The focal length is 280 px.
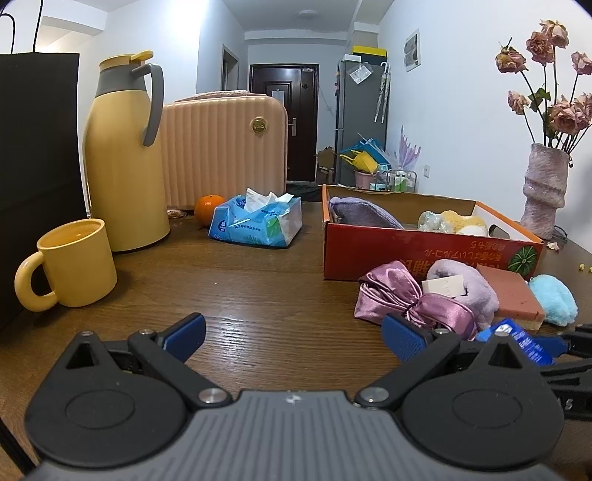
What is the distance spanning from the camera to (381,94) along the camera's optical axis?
255.1 centimetres

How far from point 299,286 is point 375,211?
12.3 cm

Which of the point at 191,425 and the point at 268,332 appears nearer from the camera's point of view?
the point at 191,425

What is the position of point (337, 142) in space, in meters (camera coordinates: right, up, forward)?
(0.465, 1.153, 2.863)

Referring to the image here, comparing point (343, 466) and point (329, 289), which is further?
point (329, 289)

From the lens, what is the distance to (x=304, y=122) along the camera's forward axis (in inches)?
168.29

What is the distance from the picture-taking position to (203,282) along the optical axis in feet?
1.00

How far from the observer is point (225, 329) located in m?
0.24

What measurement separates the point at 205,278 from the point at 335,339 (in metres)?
0.17

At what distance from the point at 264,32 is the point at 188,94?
7.681ft

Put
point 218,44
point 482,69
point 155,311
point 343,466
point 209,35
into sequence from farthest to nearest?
1. point 218,44
2. point 209,35
3. point 482,69
4. point 155,311
5. point 343,466

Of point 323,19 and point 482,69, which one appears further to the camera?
point 323,19

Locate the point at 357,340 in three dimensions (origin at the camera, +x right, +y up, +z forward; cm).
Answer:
(5.4, -8.1, 22.5)

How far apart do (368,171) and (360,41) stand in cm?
205.0

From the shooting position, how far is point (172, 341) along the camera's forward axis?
99 mm

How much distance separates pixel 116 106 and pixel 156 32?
9.405 ft

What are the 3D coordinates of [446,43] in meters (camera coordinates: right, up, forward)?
(0.942, 1.268, 1.176)

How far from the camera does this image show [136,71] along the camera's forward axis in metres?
0.29

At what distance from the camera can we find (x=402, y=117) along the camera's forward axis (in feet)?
7.23

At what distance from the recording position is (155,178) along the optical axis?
1.224 ft

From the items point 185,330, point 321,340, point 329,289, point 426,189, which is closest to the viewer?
point 185,330

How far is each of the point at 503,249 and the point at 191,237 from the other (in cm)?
45.7

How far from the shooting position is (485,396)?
0.05 meters
